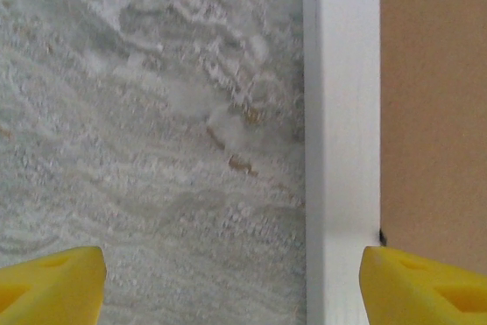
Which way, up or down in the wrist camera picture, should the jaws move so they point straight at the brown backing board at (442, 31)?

up

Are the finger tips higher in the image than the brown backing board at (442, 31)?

nope

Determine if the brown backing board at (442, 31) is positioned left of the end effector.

nope

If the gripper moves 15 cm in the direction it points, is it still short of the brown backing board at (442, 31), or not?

nope

